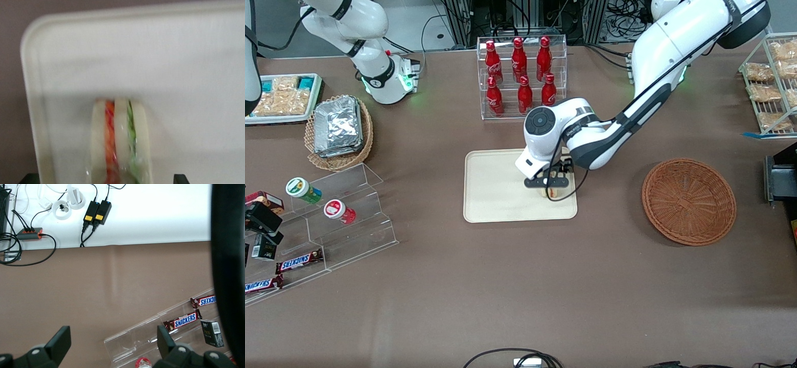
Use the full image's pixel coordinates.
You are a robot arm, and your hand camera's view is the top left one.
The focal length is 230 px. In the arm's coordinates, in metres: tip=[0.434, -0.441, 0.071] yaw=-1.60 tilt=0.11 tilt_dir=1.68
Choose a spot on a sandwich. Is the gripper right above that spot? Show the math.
Sandwich: at (118, 177)
Spot straight below the gripper: (108, 176)
Gap right in the picture: about 0.007 m
Gap up in the picture: about -0.001 m
Picture right, in the arm's axes = (cos(yaw), sin(yaw)) = (cos(-1.60), sin(-1.60)) = (-0.029, -1.000)
Picture up, in the arm's axes = (-sin(yaw), cos(yaw)) = (1.000, -0.029)
Move = gap right * picture right + gap up * picture up = 0.007 * (-0.029, -1.000) + (-0.001) * (1.000, -0.029) = (-0.001, -0.007) m
Goal = tip + move = (0.434, -0.441) + (-0.001, -0.007) = (0.433, -0.448) m
Distance to move = sqrt((-0.001)^2 + (-0.007)^2) = 0.007 m
Lined up (within 0.02 m)? 0.007 < 0.02, so yes
